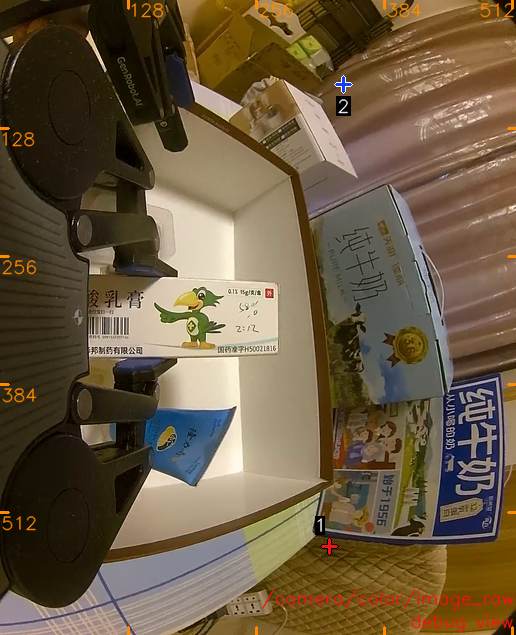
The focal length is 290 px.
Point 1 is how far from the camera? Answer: 41.6 cm or so.
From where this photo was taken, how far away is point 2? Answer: Looks like 124.1 cm.
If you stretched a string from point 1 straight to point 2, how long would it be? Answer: Approximately 199.1 cm.
